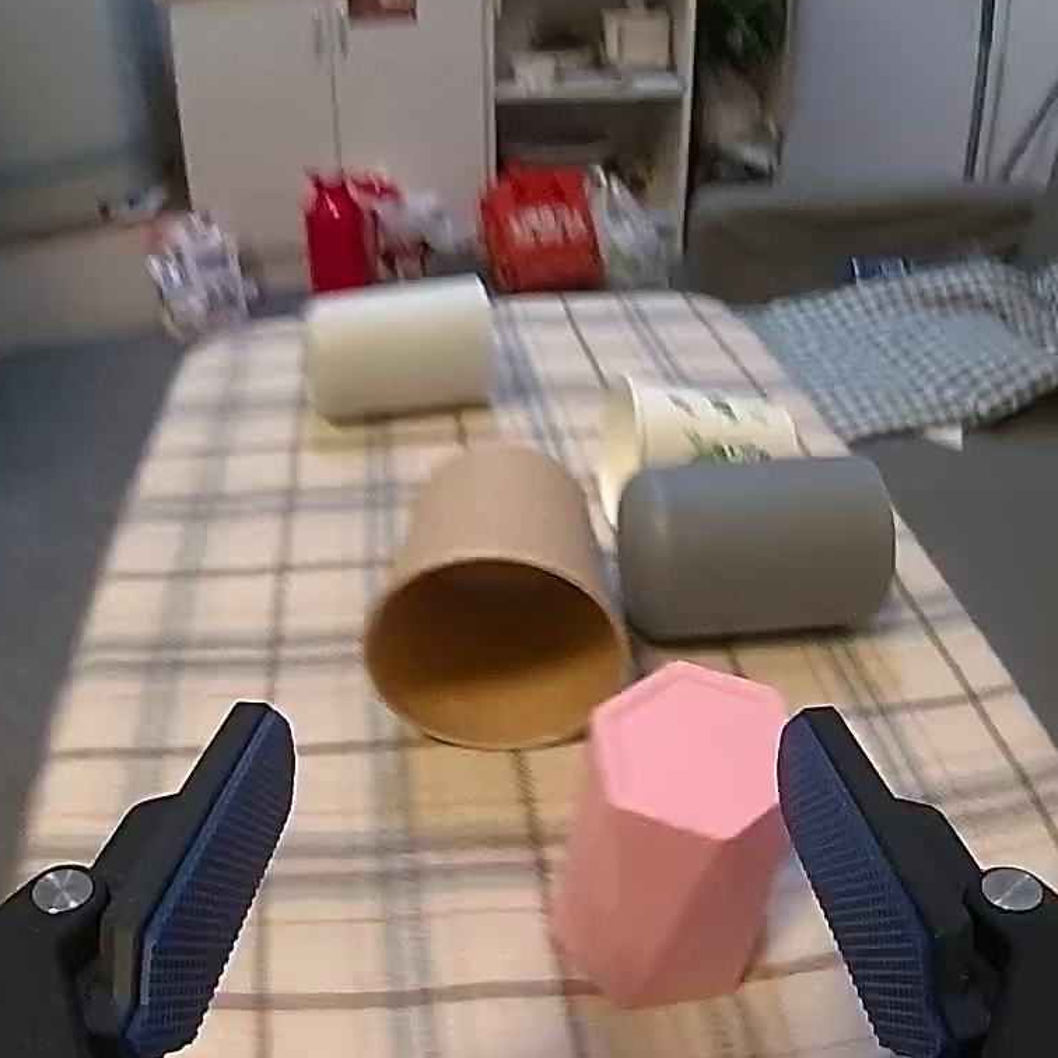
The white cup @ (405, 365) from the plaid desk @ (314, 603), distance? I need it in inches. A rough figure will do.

My estimate is 6 inches.

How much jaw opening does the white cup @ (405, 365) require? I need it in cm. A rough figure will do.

About 8 centimetres, judging by the image.

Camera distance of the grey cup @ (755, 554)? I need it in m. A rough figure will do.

0.32 metres.

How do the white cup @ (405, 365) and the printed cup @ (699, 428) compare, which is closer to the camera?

Pretty sure it's the printed cup.

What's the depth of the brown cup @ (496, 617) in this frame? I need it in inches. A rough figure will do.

14 inches, roughly.

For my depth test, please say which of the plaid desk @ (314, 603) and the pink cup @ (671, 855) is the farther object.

The plaid desk is further.

